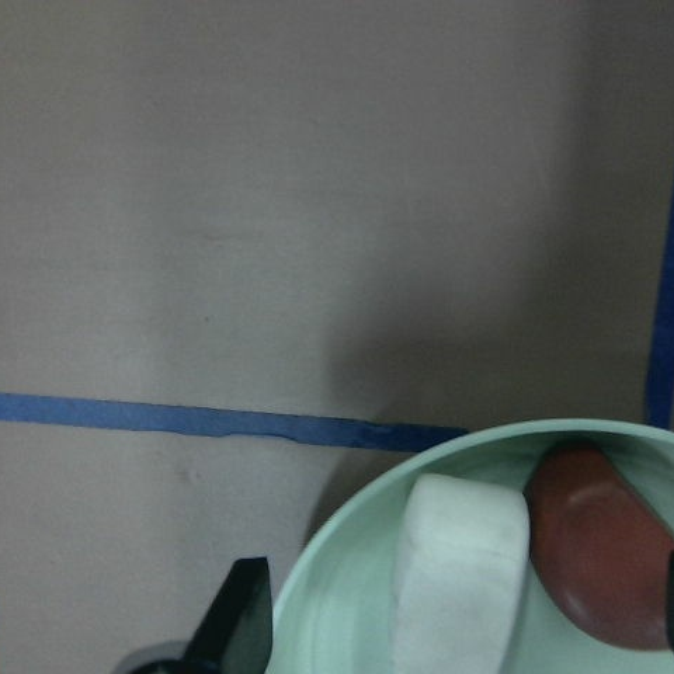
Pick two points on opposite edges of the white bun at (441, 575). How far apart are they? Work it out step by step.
Actual span ≈ 3.7 cm
Endpoints: (393, 572), (524, 581)
Apparent span = √((524 - 393)² + (581 - 572)²) = 131 px
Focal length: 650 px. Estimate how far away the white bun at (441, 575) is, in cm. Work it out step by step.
Depth = focal length · actual span / apparent span = 650 · 3.7 / 131 = 18.4 cm
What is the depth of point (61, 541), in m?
0.233
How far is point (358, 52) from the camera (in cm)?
19.3
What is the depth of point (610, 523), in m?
0.181
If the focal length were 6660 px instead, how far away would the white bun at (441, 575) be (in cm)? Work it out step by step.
Depth = focal length · actual span / apparent span = 6660 · 3.7 / 131 = 188.1 cm
